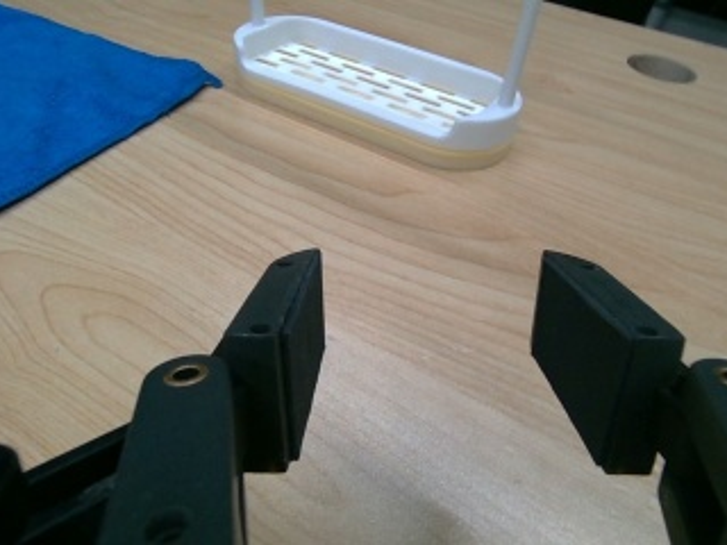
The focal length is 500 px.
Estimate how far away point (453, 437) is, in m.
0.144
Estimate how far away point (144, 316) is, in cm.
16.5
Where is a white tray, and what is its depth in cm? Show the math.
Pixel: (387, 89)
Edges: (246, 85), (519, 85)
Span in pixels = 519 - 246 = 273 px
Physical span ≈ 14.6 cm
Depth = focal length * physical span / span in pixels = 500 * 14.6 / 273 = 26.7 cm
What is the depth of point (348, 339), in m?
0.165
